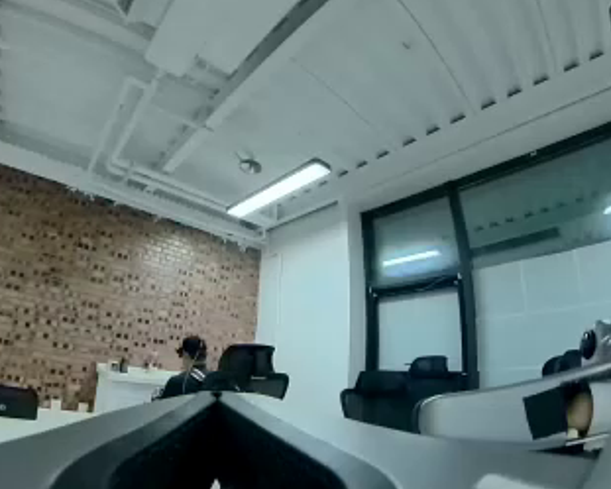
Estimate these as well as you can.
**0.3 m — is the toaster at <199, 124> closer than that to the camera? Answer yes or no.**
I don't see the toaster anywhere in the frame.

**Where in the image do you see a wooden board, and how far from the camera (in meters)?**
I don't see a wooden board.

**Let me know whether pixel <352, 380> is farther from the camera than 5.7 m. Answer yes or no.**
No.

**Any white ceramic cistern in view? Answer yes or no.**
No.

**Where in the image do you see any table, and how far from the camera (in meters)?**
<0, 429>, 0.44 m

